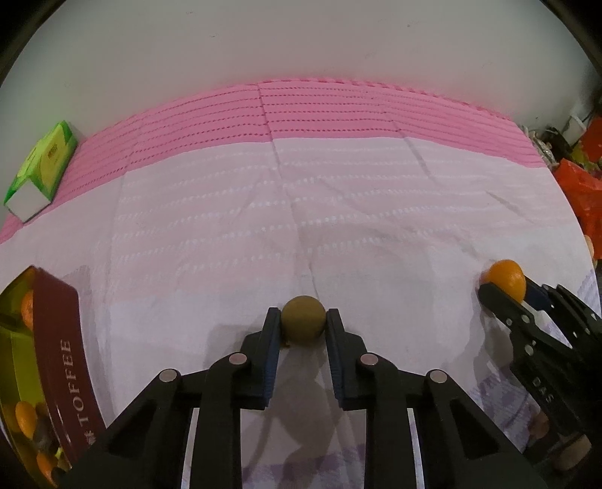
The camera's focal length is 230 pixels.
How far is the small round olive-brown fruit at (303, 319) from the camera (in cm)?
12.0
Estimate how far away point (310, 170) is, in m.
0.179
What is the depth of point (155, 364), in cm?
10.8
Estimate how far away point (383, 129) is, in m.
0.218
